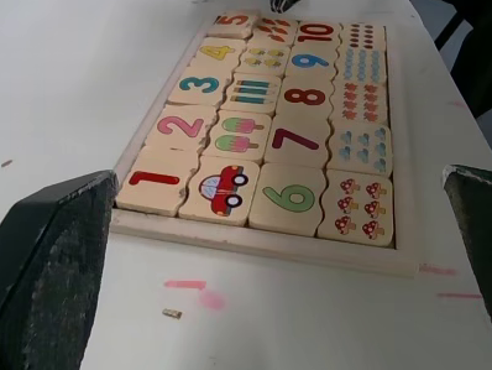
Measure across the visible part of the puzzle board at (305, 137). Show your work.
Real span ≈ 12.9 cm
Edge pixels: (146, 115), (409, 152)
Apparent span = √((409 − 146)² + (152 − 115)²) = 266 px
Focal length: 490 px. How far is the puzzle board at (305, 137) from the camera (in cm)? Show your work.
Depth = focal length × real span / apparent span = 490 × 12.9 / 266 = 23.8 cm
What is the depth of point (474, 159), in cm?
22.3
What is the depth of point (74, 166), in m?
0.223
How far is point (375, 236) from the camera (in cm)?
18.5
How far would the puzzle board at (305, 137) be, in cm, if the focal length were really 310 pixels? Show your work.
Depth = focal length × real span / apparent span = 310 × 12.9 / 266 = 15.0 cm
